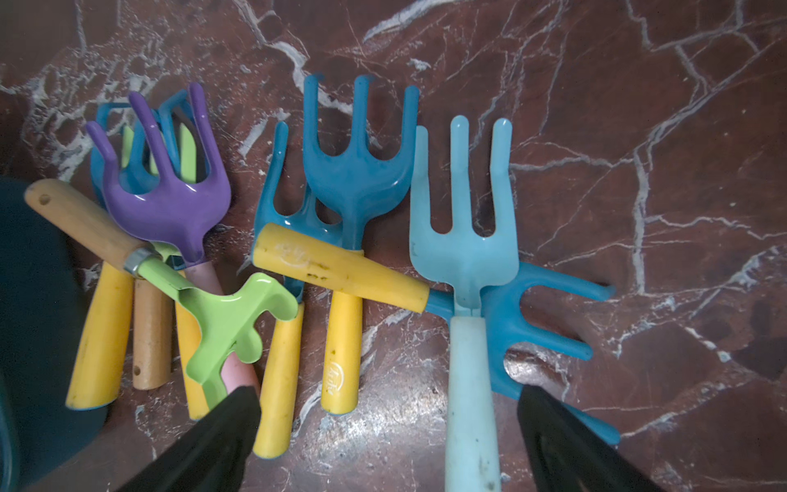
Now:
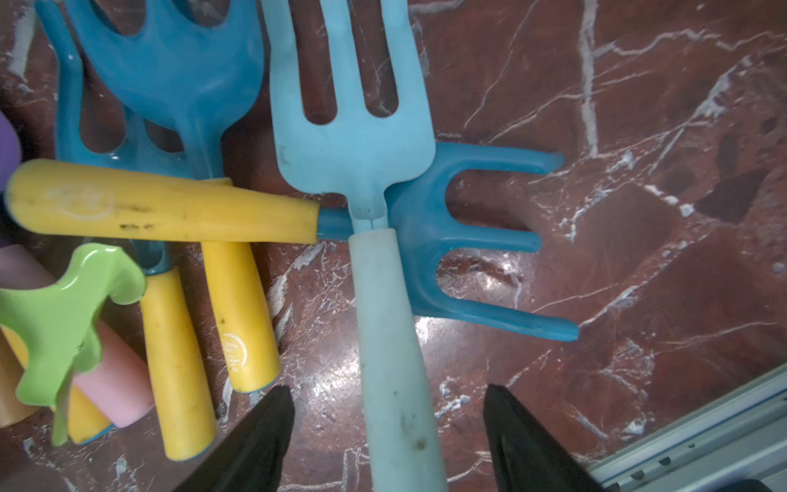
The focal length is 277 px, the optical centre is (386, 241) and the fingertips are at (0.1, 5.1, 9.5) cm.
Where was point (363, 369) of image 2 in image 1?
[451, 417]
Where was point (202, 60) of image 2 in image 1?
[371, 178]
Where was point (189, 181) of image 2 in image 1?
[351, 253]
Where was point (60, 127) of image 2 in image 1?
[262, 194]
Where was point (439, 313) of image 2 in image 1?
[500, 390]
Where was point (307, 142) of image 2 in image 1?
[430, 243]
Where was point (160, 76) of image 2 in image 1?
[343, 181]
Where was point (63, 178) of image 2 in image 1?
[287, 239]
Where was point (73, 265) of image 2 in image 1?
[245, 285]
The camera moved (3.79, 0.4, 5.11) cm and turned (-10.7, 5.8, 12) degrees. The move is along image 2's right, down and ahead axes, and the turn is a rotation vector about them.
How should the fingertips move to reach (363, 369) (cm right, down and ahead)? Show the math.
In image 1: (451, 417)
Lens distortion: small
Without the rotation = (451, 417) rotated by (10.7, -5.8, -12) degrees = (444, 337)
Shift in x = 444 - 363 = 81 px
Pixels from centre = 444 - 386 = 58 px
Depth = (focal length * move right - pixels from centre * move ahead) / shift = (277 * 3.79 - 58 * 5.11) / 81 = (1049.83 - 296.38) / 81 = 753.45 / 81 = 9.3 cm
Right of the camera ~ -0.8 cm
Down from the camera ~ 4.0 cm
Offset = (right, down, depth) - fingertips = (-0.8, 4.0, 9.3) - (0.1, 5.1, 9.5) = (-0.9, -1.1, -0.2) cm
Between the fingers? maybe
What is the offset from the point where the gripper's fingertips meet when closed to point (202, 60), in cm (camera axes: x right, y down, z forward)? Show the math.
In image 1: (371, 178)
Lens distortion: small
Without the rotation = (371, 178) rotated by (10.7, -5.8, -12) degrees = (321, 128)
Shift in x = 321 - 202 = 119 px
Pixels from centre = 321 - 386 = -65 px
Depth = (focal length * move right - pixels from centre * move ahead) / shift = (277 * 3.79 - (-65) * 5.11) / 119 = (1049.83 - (-332.15)) / 119 = 1381.98 / 119 = 11.6 cm
Right of the camera ~ -7.7 cm
Down from the camera ~ -7.1 cm
Offset = (right, down, depth) - fingertips = (-7.7, -7.1, 11.6) - (0.1, 5.1, 9.5) = (-7.8, -12.2, 2.1) cm
Between the fingers? no
